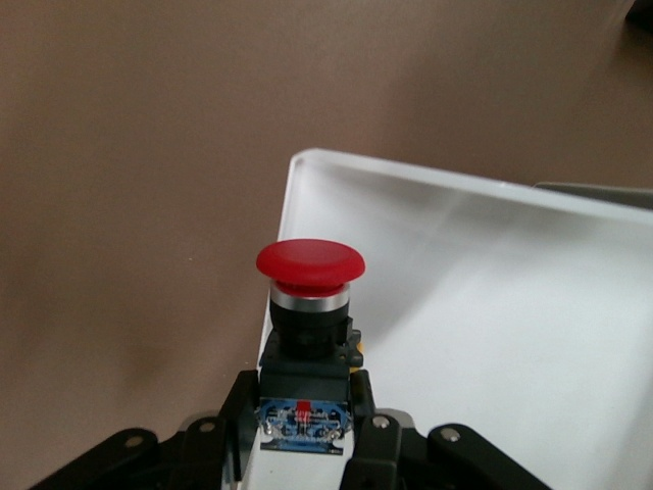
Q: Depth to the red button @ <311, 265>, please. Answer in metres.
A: 0.134
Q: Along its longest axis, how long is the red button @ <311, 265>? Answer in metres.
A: 0.037
